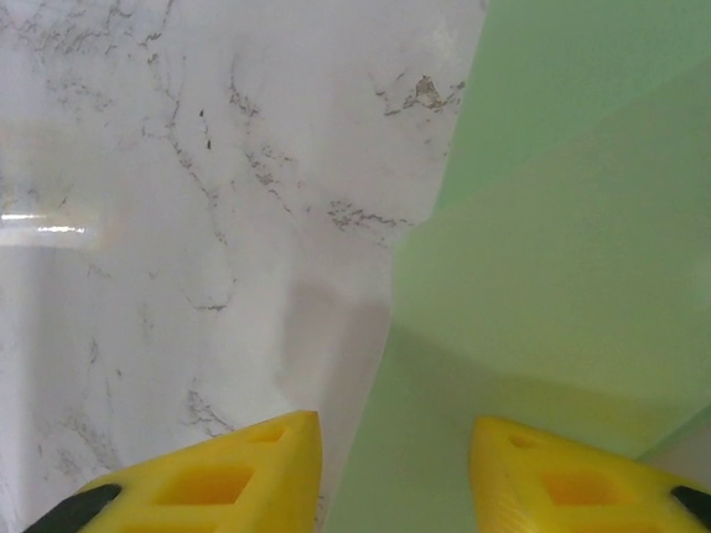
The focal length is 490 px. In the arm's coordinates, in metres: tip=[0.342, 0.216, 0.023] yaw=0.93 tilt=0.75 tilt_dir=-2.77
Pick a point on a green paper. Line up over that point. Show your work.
Green paper: pixel (587, 301)
Going straight down, the gripper lands at: (414, 430)
Gap right in the picture ≈ 0.034 m
Gap up in the picture ≈ 0.030 m
Picture right, in the arm's axes = (cos(yaw), sin(yaw)) = (cos(0.93), sin(0.93)) = (0.598, 0.802)
Picture up, in the arm's axes = (-sin(yaw), cos(yaw)) = (-0.802, 0.598)
Move = gap right × picture right + gap up × picture up = 0.034 × (0.598, 0.802) + 0.030 × (-0.802, 0.598) = (-0.004, 0.045) m
Target = tip + move = (0.342, 0.216) + (-0.004, 0.045) = (0.338, 0.261) m
Length of the move = √((-0.004)² + 0.045²) = 0.045 m
Lined up already (within 0.02 m)? 0.045 ≥ 0.02, so no
